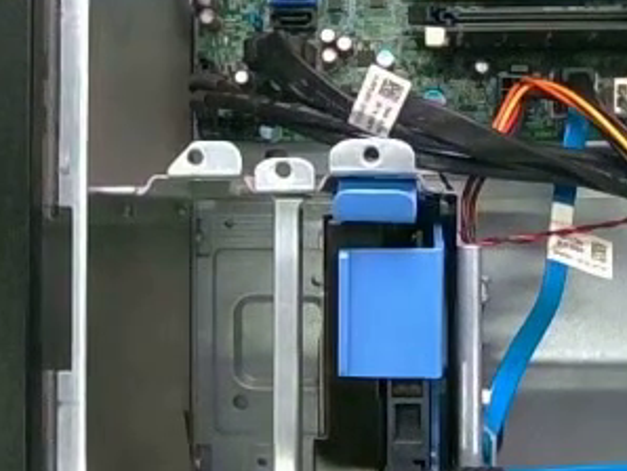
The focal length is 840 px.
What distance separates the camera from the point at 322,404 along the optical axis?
17.7cm

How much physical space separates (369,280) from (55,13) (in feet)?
0.268

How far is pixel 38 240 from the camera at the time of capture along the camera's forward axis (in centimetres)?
16.6

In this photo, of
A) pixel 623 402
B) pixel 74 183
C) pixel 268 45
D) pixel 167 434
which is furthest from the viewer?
pixel 623 402

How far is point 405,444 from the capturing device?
0.577ft

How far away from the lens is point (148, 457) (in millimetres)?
270

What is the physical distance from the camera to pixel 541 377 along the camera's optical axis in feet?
1.053

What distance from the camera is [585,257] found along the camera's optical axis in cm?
26.1

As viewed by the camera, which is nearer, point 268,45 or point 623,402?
point 268,45

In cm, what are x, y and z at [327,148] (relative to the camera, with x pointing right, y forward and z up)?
(0.6, 31.2, 3.3)

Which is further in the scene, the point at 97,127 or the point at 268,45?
the point at 268,45

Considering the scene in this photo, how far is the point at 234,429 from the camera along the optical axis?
32.9 cm

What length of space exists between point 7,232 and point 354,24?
180 millimetres

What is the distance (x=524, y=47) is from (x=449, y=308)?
5.92 inches

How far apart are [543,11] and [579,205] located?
2.81 inches

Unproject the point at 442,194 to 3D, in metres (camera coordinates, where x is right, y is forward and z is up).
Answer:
(0.028, 0.175, 0.009)

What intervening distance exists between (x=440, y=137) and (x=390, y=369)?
9.3cm

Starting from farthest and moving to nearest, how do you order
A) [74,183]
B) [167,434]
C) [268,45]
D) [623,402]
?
1. [623,402]
2. [167,434]
3. [268,45]
4. [74,183]

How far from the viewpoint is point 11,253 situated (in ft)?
0.535

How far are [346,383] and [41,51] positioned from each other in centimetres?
9.0

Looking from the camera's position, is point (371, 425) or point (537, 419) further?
point (537, 419)

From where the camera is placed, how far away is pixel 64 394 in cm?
17.0

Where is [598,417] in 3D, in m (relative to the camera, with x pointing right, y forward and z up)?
(0.110, 0.318, -0.070)
